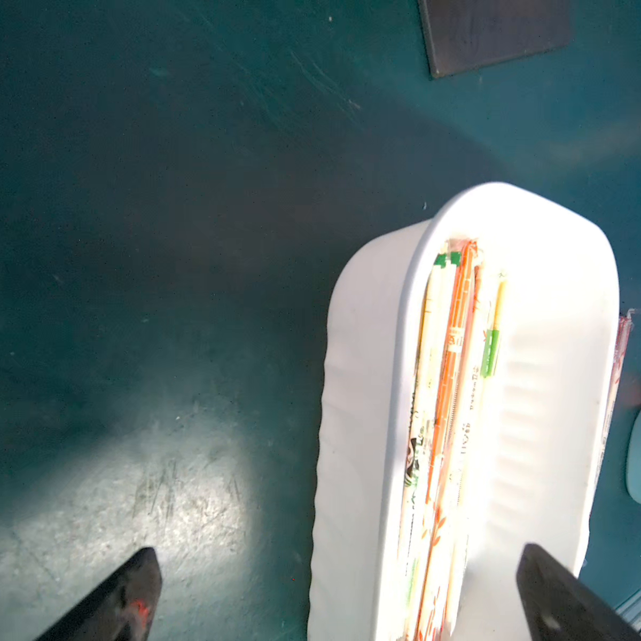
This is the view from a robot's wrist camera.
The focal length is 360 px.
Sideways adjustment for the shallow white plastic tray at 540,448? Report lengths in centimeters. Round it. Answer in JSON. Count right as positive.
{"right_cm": 12}
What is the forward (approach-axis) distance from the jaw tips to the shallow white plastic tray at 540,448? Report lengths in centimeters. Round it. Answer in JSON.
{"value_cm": 10}
